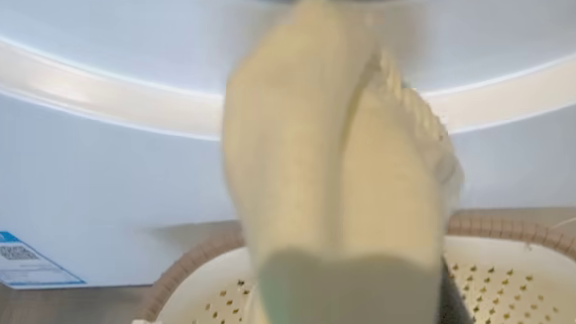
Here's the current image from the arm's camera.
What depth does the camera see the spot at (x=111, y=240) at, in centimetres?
Roughly 37 cm from the viewpoint.
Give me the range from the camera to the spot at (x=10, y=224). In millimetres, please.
The spot at (x=10, y=224) sits about 350 mm away.
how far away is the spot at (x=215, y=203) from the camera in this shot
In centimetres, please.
Looks like 31 cm.
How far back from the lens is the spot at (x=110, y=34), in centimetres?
Roughly 21 cm from the viewpoint.
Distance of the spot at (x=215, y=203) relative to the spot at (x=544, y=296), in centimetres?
They're about 23 cm apart.
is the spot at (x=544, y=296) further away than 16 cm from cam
Yep.
